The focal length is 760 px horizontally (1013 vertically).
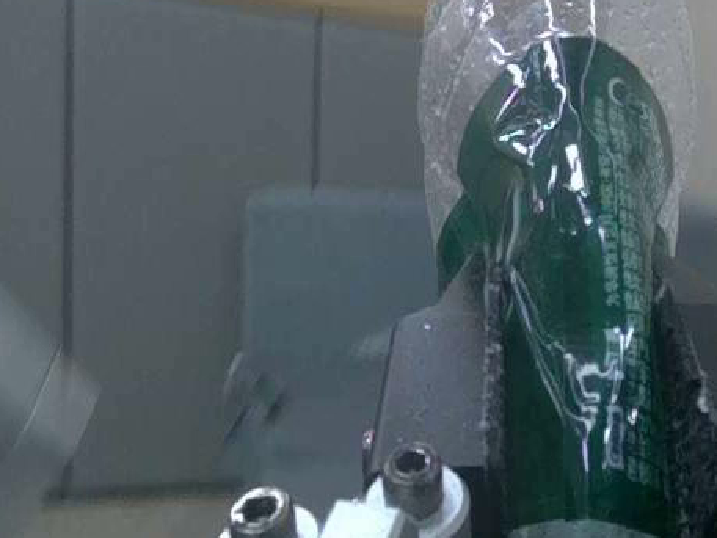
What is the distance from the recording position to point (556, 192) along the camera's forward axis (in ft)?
0.392

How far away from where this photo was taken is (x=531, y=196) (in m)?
0.121

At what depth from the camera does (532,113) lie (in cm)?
12.7

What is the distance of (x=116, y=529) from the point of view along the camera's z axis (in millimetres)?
1281

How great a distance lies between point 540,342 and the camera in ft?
0.365

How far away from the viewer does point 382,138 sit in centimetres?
161.0

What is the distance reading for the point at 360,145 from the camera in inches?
62.97
